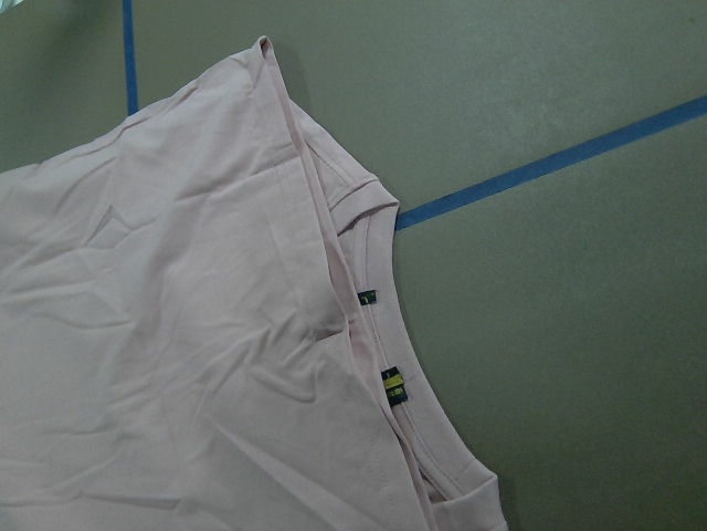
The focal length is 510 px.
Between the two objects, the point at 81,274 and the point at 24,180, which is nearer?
the point at 81,274

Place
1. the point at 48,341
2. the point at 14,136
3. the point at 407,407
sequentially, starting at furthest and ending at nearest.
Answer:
the point at 14,136 > the point at 48,341 > the point at 407,407

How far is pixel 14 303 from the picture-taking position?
375 mm

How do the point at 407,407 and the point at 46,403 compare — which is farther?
the point at 46,403

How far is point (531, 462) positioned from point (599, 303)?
0.268 ft

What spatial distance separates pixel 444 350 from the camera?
26.4cm

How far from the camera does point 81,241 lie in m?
0.375

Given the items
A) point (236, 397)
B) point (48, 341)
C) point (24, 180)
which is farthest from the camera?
point (24, 180)

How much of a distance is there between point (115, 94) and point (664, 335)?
0.428 m

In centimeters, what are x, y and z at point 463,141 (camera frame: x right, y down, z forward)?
(6.4, -7.2, 30.1)

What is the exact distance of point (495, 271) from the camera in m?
0.268

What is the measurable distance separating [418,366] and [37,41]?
1.610 feet

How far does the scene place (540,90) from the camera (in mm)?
296

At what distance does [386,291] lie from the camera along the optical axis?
0.285 m

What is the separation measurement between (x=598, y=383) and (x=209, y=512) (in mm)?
209

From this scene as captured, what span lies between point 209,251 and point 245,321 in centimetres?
5.9

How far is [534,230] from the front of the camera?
26.9cm

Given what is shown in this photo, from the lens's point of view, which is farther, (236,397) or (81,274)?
(81,274)

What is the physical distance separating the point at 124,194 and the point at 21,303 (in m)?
0.109

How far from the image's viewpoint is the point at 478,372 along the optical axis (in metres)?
0.254

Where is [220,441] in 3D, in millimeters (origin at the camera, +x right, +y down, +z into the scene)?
(-75, 99, 285)

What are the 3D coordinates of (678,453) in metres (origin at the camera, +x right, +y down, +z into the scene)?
(0.137, 0.080, 0.216)

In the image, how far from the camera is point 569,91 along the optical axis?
28.9 centimetres
